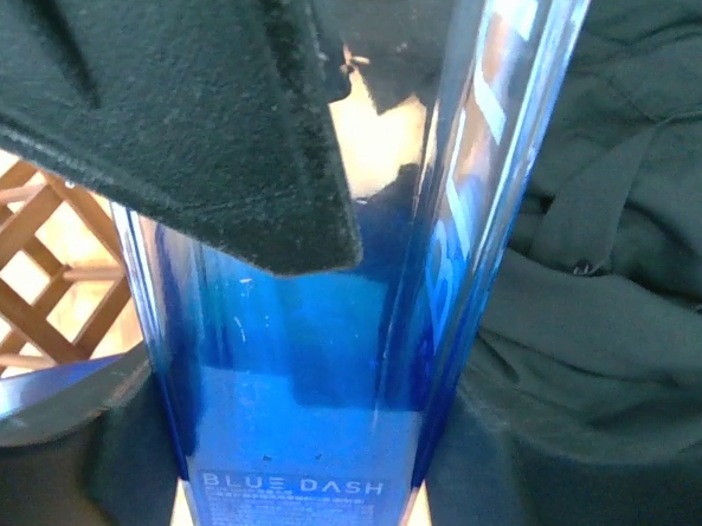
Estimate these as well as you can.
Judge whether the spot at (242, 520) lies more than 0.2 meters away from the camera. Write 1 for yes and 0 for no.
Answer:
0
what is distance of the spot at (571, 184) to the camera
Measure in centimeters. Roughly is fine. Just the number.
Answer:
27
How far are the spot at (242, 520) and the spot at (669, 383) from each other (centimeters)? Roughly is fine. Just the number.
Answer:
23
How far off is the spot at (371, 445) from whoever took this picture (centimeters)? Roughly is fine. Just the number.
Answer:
10
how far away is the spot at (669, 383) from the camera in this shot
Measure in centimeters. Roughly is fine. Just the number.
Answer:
26
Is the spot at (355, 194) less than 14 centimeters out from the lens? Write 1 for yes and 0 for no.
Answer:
1
